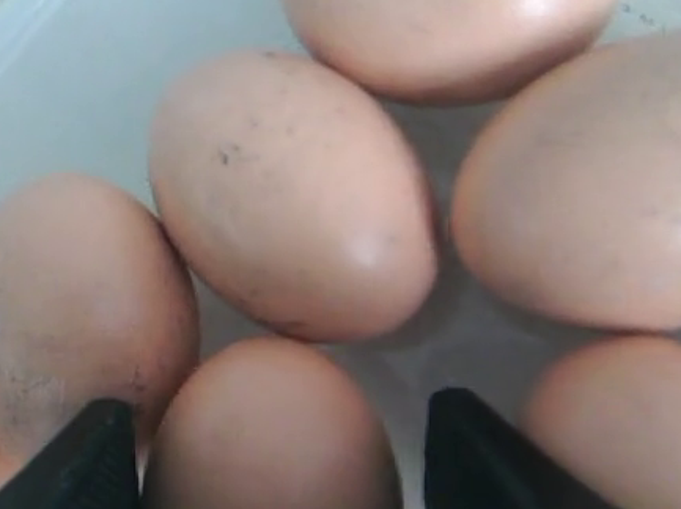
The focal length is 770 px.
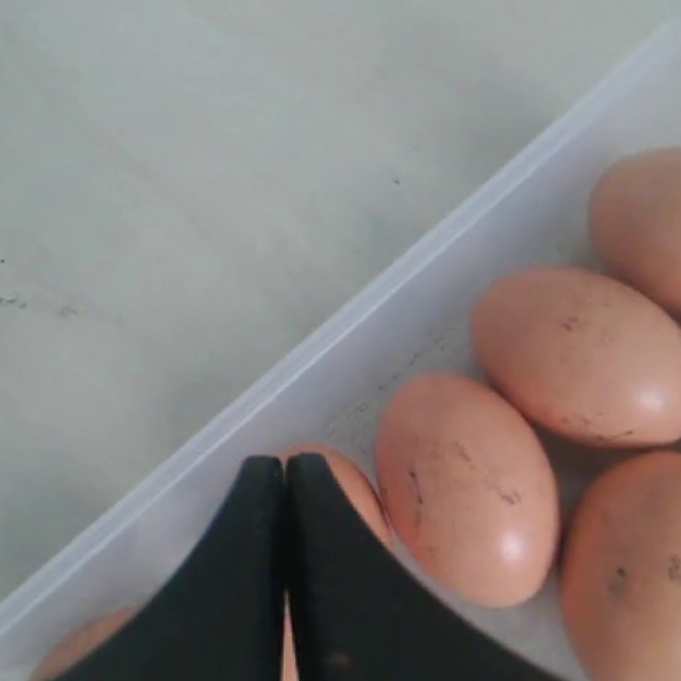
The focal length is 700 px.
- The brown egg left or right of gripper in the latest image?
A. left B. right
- B
